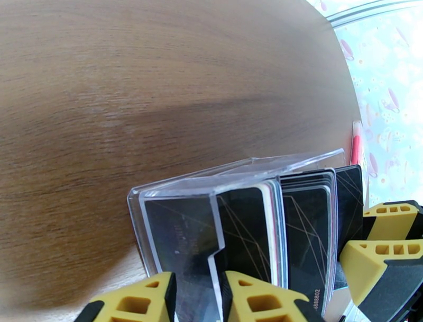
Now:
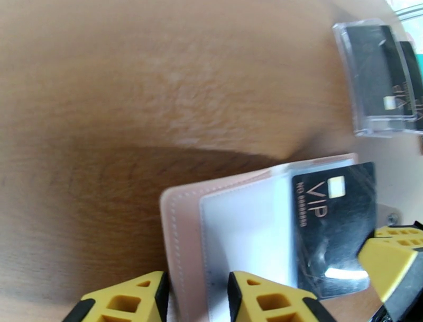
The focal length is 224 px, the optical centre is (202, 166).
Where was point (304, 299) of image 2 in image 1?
on the gripper
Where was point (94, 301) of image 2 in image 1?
on the gripper
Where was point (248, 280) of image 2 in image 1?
on the gripper
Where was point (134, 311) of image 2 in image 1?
on the gripper
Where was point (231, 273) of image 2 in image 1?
on the gripper
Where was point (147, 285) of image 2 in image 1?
on the gripper
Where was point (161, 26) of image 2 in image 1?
out of view
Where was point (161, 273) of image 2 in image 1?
on the gripper
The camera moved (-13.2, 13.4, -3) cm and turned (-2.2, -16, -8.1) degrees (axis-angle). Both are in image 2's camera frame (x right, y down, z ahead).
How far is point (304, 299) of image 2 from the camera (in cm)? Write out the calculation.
In image 1: it moves with the camera, so can't triangulate
Depth ~ 5.8 cm
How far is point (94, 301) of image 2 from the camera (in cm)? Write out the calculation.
In image 1: it moves with the camera, so can't triangulate
Depth ~ 5.8 cm
